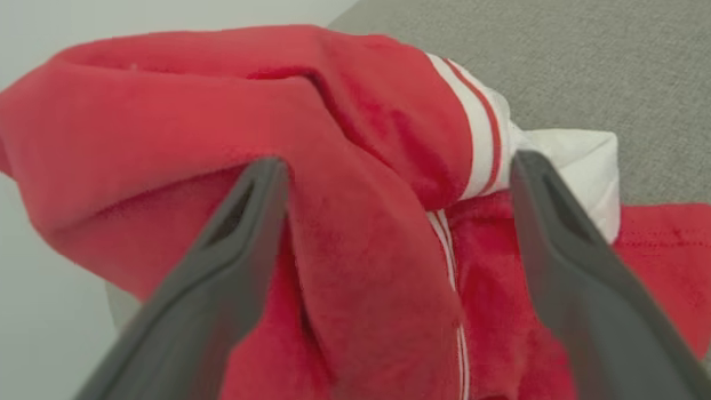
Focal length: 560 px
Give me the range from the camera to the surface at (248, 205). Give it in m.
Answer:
Its depth is about 0.099 m.
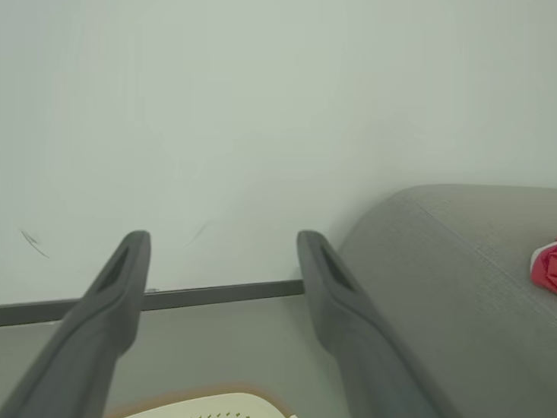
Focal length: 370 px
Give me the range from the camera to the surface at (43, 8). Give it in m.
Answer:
Its depth is about 0.314 m.
